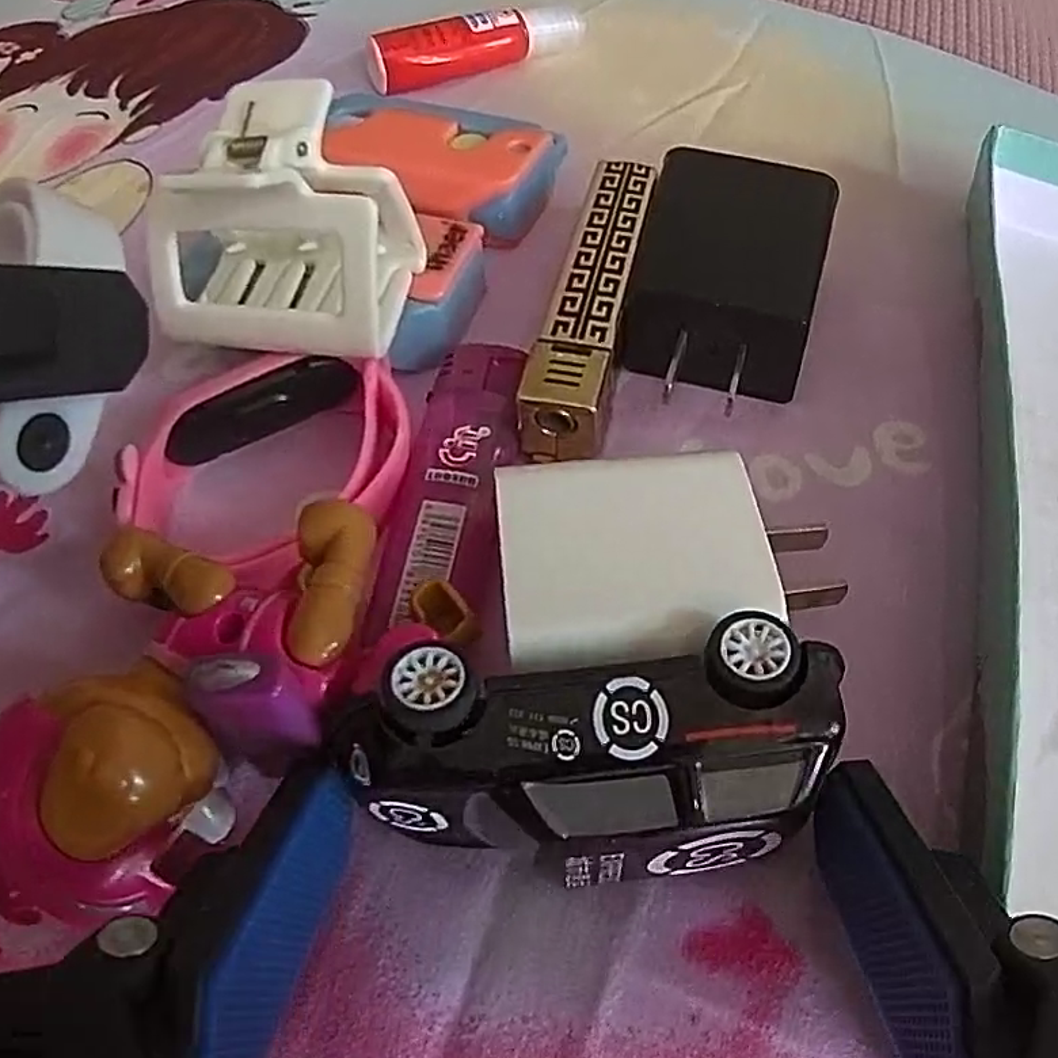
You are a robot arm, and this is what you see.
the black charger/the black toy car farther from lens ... black charger
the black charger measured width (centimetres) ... 3.7
